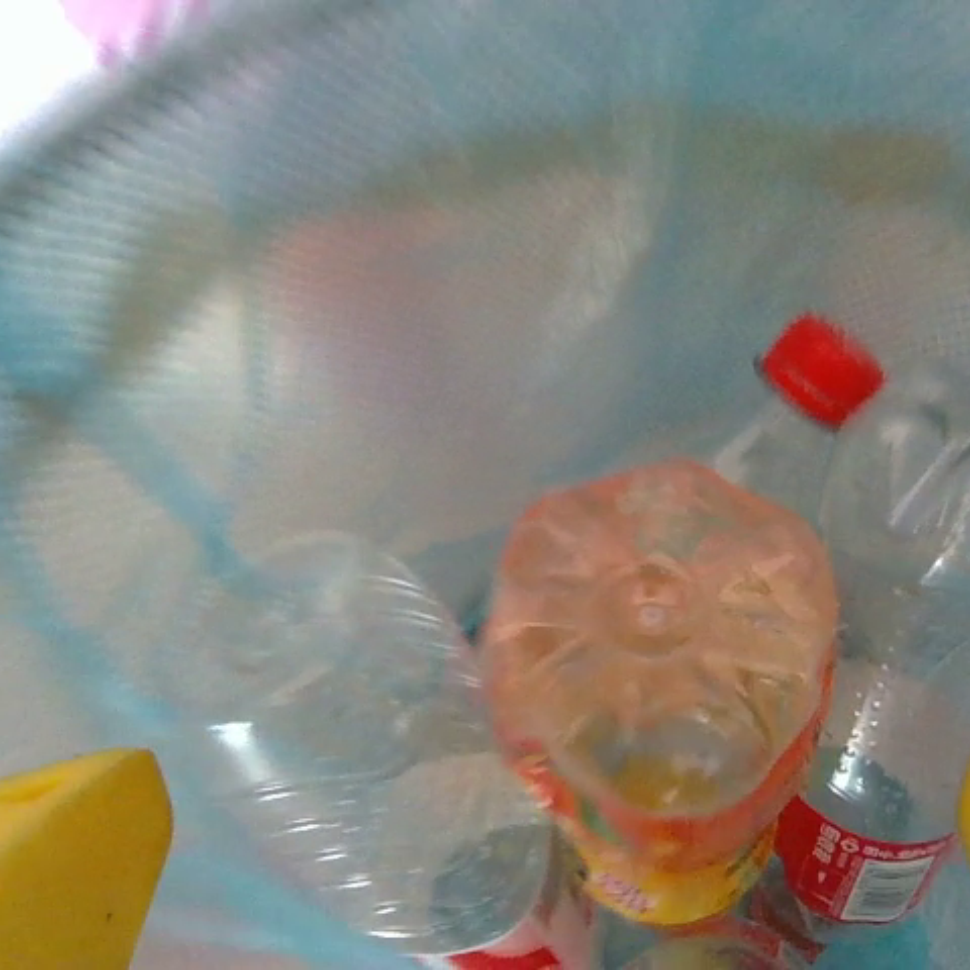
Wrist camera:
| TCP to the light blue bag at pixel (578,182) along tool axis | 12 centimetres |
| lateral and vertical gripper move to the light blue bag at pixel (578,182) | Right 0 centimetres, up 6 centimetres |
